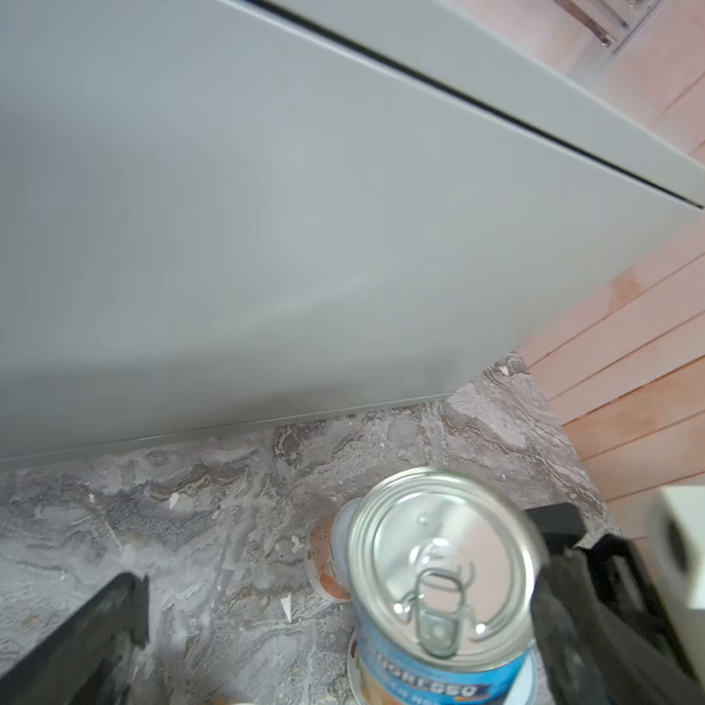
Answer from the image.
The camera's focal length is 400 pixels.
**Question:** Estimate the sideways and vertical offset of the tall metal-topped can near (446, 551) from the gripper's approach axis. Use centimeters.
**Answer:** To line the gripper up with the tall metal-topped can near (446, 551) in its own frame, it should move 5.1cm to the right and 5.9cm down.

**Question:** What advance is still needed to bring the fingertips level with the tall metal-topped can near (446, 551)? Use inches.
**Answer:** For the fingertips to be even with the tall metal-topped can near (446, 551), the arm must advance 2.3in.

